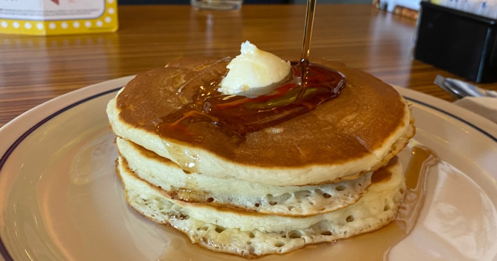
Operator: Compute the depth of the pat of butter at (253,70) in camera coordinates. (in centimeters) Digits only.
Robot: 27.1
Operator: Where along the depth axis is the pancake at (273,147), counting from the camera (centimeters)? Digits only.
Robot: 23.6
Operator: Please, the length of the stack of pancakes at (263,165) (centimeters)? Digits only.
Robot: 12.0
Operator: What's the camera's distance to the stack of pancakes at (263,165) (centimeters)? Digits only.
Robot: 22.8
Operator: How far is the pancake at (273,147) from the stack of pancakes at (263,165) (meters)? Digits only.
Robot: 0.012
